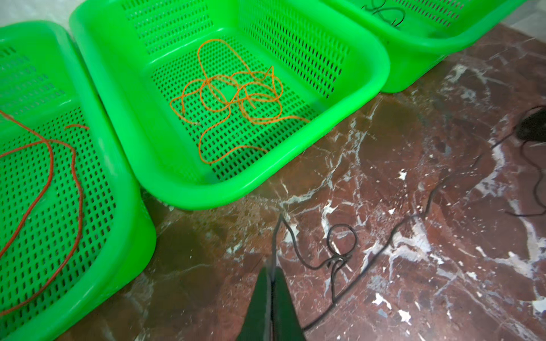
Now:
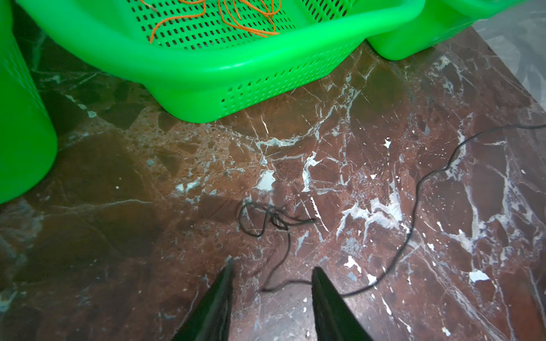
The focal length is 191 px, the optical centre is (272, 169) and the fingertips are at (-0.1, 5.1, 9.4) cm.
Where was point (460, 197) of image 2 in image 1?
[504, 215]
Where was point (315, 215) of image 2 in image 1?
[338, 257]
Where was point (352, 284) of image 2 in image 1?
[383, 320]
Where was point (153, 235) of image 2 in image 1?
[215, 289]
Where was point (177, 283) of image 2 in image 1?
[235, 325]
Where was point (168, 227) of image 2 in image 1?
[224, 282]
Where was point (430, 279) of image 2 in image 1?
[477, 311]
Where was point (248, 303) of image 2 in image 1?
out of view
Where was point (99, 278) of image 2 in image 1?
[187, 323]
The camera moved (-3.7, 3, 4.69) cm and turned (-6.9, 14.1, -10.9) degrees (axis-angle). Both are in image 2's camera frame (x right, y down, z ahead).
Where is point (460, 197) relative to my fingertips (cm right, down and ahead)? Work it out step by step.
In image 1: (504, 215)
Lens distortion: small
With the camera's turn undone = (504, 215) rotated by (6.9, -14.1, 10.9) degrees = (402, 214)
Disparity in x = 402 - 460 = -58 px
Pixels from centre = 402 - 272 = 130 px
Depth = (focal length * move right - pixels from centre * move ahead) / disparity = (191 * (-3.7) - 130 * 4.69) / (-58) = (-706.7 - 609.7) / (-58) = -1316.4 / (-58) = 22.7 cm
Right of the camera ~ 22.4 cm
Down from the camera ~ 3.1 cm
From the fingertips = (right, down, depth) - fingertips = (22.4, 3.1, 22.7) - (-0.1, 5.1, 9.4) = (22.5, -2.0, 13.3) cm
Between the fingers? no
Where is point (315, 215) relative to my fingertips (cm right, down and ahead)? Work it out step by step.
In image 1: (338, 257)
Lens distortion: small
With the camera's turn undone = (338, 257) rotated by (6.9, -14.1, 10.9) degrees = (273, 233)
Disparity in x = 273 - 315 = -42 px
Pixels from centre = 273 - 272 = 1 px
Depth = (focal length * move right - pixels from centre * move ahead) / disparity = (191 * (-3.7) - 1 * 4.69) / (-42) = (-706.7 - 4.69) / (-42) = -711.39 / (-42) = 16.9 cm
Right of the camera ~ 3.9 cm
Down from the camera ~ 3.8 cm
From the fingertips = (right, down, depth) - fingertips = (3.9, 3.8, 16.9) - (-0.1, 5.1, 9.4) = (4.0, -1.3, 7.5) cm
Between the fingers? no
